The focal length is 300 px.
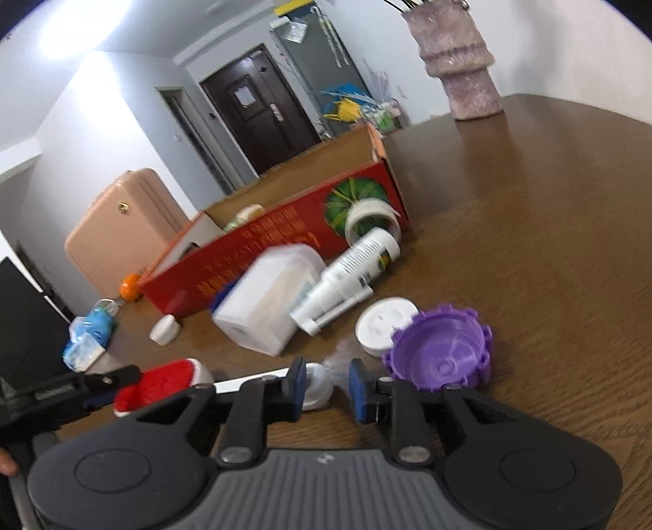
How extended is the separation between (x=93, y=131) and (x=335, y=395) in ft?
11.191

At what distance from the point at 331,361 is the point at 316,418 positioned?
4.1cm

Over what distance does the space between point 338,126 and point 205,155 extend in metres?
1.737

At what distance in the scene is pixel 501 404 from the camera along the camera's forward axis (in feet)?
0.238

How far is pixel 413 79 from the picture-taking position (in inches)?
47.15

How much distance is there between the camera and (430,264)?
0.213 m

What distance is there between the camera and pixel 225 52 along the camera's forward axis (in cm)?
327.5

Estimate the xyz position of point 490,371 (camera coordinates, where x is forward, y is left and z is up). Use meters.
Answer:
(0.121, -0.074, -0.035)

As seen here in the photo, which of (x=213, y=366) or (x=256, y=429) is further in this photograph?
(x=213, y=366)

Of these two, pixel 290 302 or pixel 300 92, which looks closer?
pixel 290 302

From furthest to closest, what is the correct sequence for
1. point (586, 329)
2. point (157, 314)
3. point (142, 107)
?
1. point (142, 107)
2. point (157, 314)
3. point (586, 329)

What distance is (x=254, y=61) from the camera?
346.3 cm

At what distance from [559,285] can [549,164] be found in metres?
0.182

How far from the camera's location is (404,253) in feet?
0.782

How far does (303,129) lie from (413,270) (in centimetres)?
473.1

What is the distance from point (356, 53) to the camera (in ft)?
6.383

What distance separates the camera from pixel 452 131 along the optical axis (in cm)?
42.9

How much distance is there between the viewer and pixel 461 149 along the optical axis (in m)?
0.350

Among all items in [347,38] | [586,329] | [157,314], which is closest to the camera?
[586,329]

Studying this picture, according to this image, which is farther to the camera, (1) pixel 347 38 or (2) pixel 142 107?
(2) pixel 142 107

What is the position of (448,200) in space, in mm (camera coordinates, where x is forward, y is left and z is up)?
(266, -117, 91)

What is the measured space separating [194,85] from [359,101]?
10.273ft

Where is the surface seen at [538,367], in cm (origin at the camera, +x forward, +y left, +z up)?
(11.8, -10.2, -3.6)
